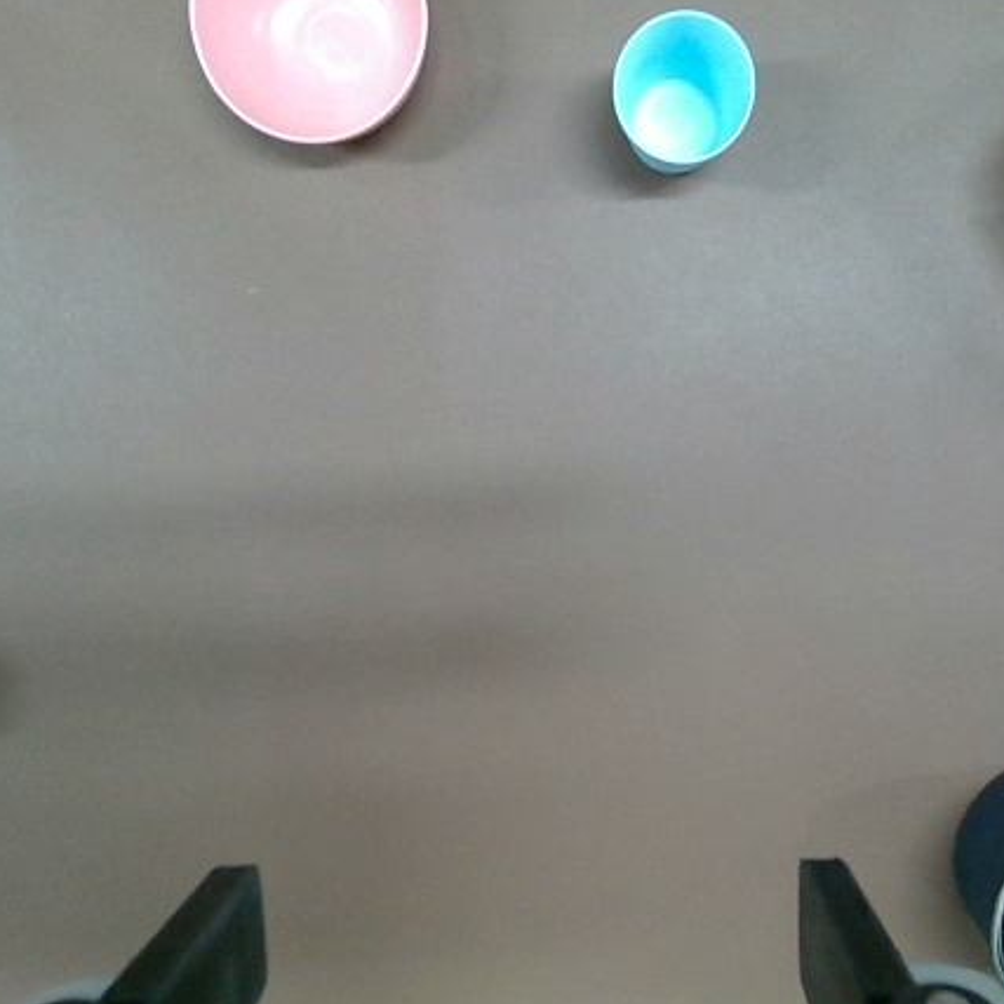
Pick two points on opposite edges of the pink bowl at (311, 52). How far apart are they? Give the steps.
Physical size ≈ 13.1 cm
Edges: (198, 59), (422, 59)
Apparent size = 422 − 198 = 224 px
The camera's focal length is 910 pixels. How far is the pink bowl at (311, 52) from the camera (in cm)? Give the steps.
Depth = focal length × physical size / apparent size = 910 × 13.1 / 224 = 53.2 cm
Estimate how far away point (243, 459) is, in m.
0.614
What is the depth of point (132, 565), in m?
0.630
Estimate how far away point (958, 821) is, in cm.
64.9
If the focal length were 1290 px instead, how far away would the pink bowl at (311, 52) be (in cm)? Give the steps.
Depth = focal length × physical size / apparent size = 1290 × 13.1 / 224 = 75.4 cm
